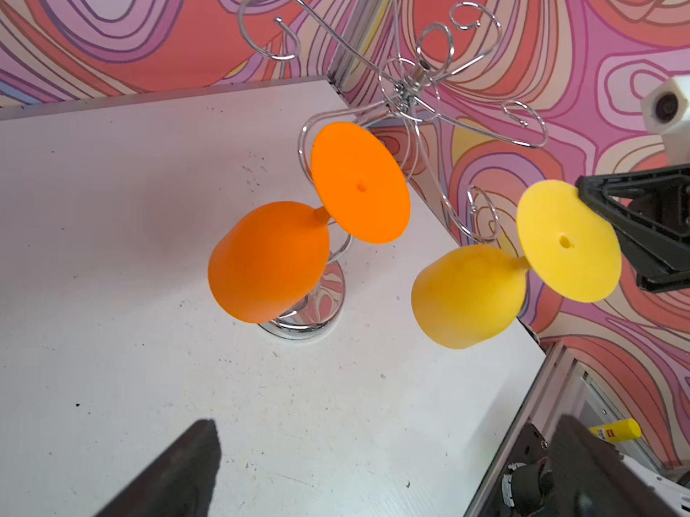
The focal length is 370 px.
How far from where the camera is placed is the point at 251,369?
46.2 centimetres

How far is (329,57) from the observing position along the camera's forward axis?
2.662 ft

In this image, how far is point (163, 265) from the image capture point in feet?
1.565

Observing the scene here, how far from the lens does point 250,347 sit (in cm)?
47.2

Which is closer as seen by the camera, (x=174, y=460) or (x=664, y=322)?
(x=174, y=460)

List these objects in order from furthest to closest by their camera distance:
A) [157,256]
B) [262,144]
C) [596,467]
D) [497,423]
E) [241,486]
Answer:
[262,144] > [497,423] > [157,256] > [241,486] > [596,467]

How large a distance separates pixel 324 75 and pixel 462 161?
377mm

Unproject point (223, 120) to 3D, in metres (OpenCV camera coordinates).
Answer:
(-0.202, -0.220, 0.630)

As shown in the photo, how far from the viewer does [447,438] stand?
0.519 meters

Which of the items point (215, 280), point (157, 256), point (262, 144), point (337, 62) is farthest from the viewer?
point (337, 62)

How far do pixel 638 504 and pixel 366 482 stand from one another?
1.441 feet

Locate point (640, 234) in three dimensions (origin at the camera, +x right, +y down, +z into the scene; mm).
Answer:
(189, -14, 219)

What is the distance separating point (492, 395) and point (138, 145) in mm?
635

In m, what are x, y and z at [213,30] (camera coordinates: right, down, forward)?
(-0.211, -0.348, 0.601)

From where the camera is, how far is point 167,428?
403mm

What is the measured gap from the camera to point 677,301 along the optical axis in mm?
546

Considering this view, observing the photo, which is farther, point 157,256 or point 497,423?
point 497,423

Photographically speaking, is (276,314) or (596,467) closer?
(596,467)

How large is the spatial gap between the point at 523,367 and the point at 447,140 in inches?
16.95

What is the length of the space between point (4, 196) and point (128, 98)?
0.225 meters

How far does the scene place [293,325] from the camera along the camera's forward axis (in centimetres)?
48.9

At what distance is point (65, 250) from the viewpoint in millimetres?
443

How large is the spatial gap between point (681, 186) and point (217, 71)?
0.687m
